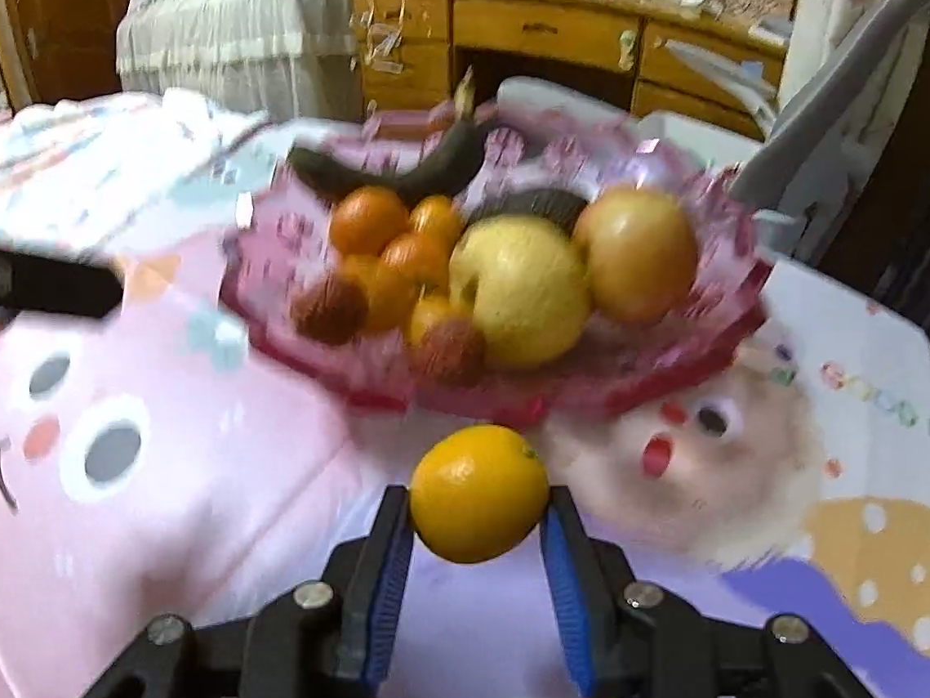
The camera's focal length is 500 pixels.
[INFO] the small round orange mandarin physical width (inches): 1.3
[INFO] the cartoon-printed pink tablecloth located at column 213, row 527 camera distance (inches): 7.7
